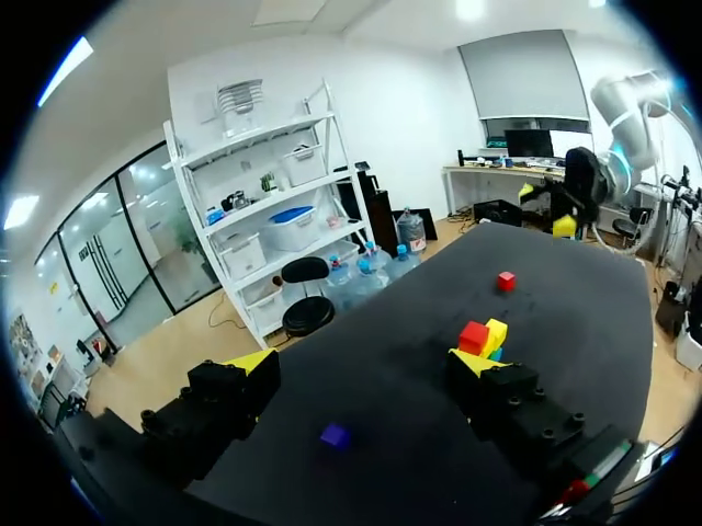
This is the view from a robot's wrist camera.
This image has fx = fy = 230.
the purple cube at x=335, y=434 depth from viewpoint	10.2 in.
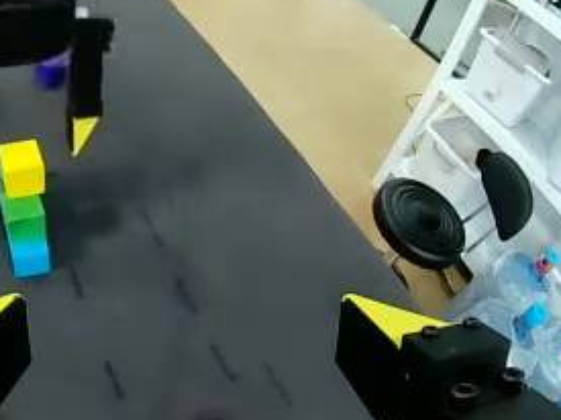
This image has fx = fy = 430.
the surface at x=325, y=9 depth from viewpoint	122.9 in.
